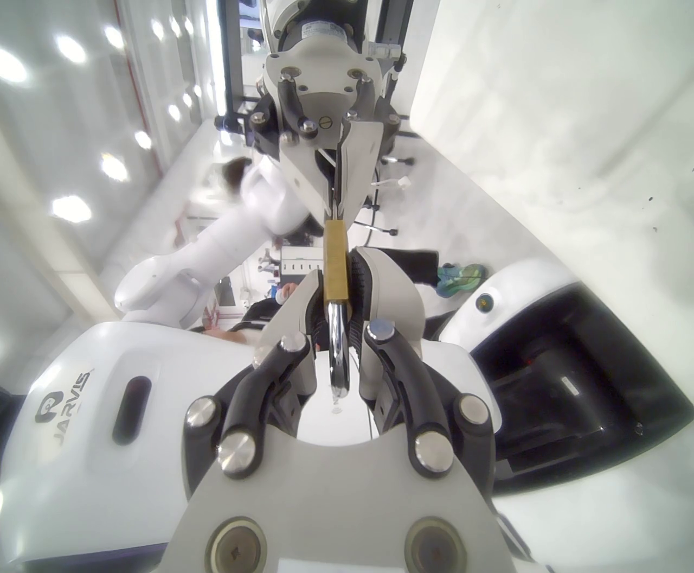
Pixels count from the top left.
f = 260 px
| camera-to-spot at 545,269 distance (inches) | 21.0 |
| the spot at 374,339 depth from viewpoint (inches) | 3.4 |
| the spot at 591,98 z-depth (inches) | 7.8 |
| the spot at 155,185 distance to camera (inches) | 168.4 |
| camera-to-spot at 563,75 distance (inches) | 8.6 |
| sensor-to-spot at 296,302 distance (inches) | 4.0 |
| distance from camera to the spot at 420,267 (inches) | 45.2 |
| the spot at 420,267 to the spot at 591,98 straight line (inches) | 38.0 |
